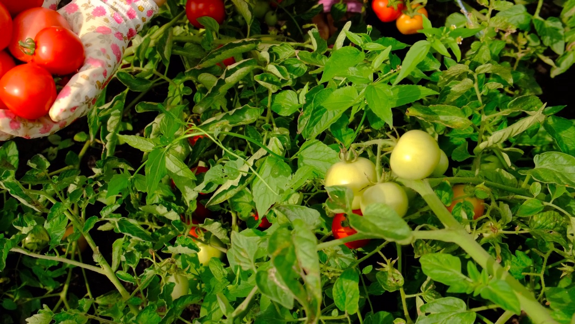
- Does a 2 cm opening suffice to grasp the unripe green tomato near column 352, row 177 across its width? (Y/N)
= N
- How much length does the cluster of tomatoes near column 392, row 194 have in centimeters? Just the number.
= 11.4
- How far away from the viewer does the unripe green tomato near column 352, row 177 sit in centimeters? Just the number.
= 52.6
